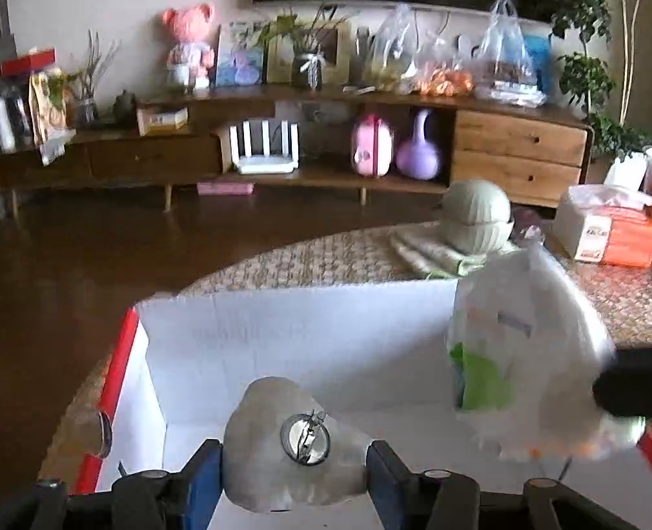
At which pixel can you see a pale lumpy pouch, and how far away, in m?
[294,454], 0.120 m

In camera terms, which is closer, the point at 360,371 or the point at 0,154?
the point at 360,371

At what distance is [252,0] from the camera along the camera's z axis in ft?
5.571

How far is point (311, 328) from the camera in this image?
1.024 feet

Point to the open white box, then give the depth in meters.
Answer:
(301,319), 0.308 meters

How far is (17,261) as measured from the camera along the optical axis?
65.42 inches

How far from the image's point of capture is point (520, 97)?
63.37 inches

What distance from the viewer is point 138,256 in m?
1.648

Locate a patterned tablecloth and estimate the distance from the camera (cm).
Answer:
(339, 261), 55.8 cm

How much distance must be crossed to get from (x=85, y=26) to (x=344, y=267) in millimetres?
2038

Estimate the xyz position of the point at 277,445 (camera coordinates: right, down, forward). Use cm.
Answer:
(-1.2, 4.7, 12.0)

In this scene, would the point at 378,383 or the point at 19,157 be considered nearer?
the point at 378,383

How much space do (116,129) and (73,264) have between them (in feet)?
1.967

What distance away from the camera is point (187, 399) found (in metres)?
0.324

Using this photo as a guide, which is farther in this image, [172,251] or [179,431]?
[172,251]

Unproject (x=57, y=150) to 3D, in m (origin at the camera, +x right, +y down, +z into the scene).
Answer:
(-1.098, -0.516, 1.765)

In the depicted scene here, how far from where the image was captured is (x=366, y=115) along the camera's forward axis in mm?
1754

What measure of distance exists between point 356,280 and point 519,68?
4.853 ft

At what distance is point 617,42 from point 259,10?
1390 mm

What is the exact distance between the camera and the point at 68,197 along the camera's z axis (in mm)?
2140
